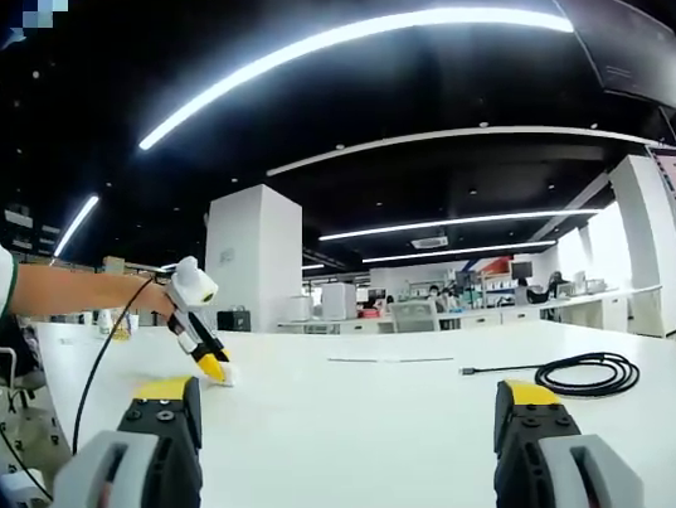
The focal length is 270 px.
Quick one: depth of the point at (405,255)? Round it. I'd say 559 cm.
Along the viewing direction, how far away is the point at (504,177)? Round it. About 354 cm from the camera.
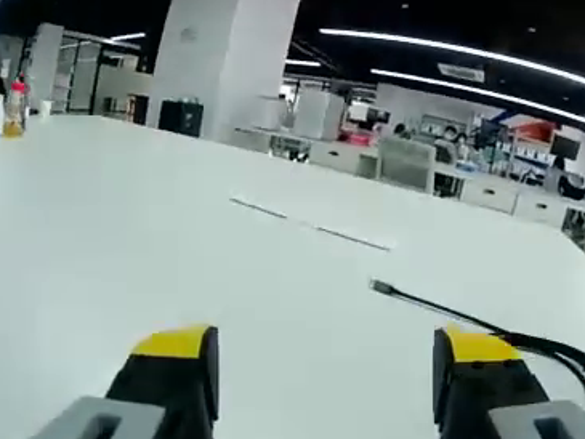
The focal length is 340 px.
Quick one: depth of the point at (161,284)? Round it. I'd say 30 cm.
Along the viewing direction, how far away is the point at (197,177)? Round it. About 73 cm from the camera.
